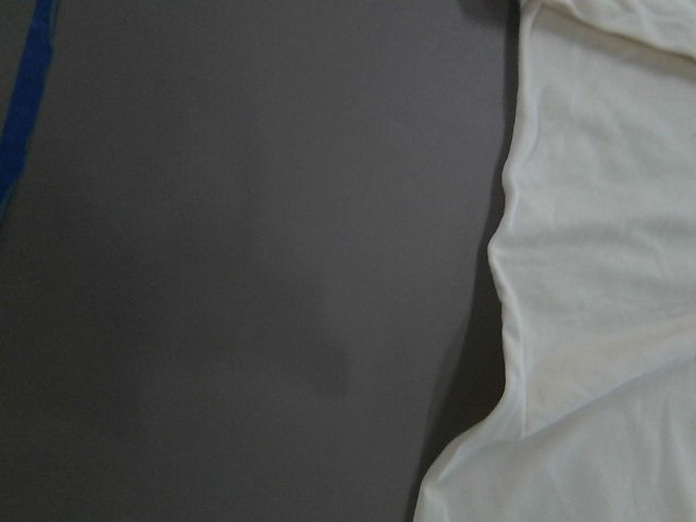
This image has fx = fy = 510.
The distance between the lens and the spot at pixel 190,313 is 19.8 cm.
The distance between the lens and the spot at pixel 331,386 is 21.0 cm.
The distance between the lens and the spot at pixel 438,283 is 22.3 cm.
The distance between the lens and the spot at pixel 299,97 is 21.0 cm.
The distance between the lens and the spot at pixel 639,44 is 24.9 cm.
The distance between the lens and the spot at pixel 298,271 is 20.8 cm.
